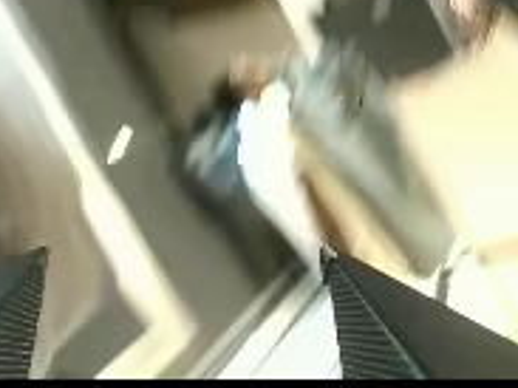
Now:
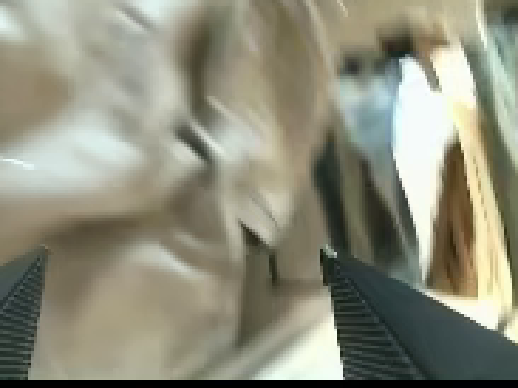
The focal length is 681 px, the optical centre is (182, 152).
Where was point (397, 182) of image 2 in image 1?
[270, 217]
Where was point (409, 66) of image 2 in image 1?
[250, 118]
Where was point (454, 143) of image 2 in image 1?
[307, 168]
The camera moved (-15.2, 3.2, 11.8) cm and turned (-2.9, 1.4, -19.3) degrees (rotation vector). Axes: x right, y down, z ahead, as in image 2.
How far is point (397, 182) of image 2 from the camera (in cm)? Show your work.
Match in image 1: (270, 217)
Lens distortion: small
With the camera's turn undone = (270, 217) rotated by (2.9, -1.4, 19.3) degrees = (233, 205)
Shift in x = 233 - 397 = -164 px
Pixels from centre = 233 - 182 = 51 px
Depth = (focal length * move right - pixels from centre * move ahead) / shift = (681 * (-15.2) - 51 * 11.8) / (-164) = (-10351.2 - 601.8) / (-164) = -10953 / (-164) = 66.8 cm
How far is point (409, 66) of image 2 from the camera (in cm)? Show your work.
Match in image 1: (250, 118)
Lens distortion: small
With the camera's turn undone = (250, 118) rotated by (2.9, -1.4, 19.3) degrees = (247, 106)
Shift in x = 247 - 409 = -162 px
Pixels from centre = 247 - 182 = 65 px
Depth = (focal length * move right - pixels from centre * move ahead) / shift = (681 * (-15.2) - 65 * 11.8) / (-162) = (-10351.2 - 767) / (-162) = -11118.2 / (-162) = 68.6 cm
